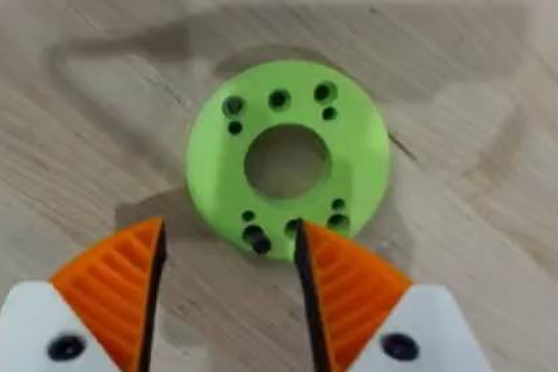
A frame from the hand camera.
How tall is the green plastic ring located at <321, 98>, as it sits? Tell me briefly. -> I'd say 2.0 centimetres.
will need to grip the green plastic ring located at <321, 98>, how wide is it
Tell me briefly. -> Around 8.7 centimetres, I'd say.
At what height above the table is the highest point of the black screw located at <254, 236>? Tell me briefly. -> It reaches 1.9 centimetres.
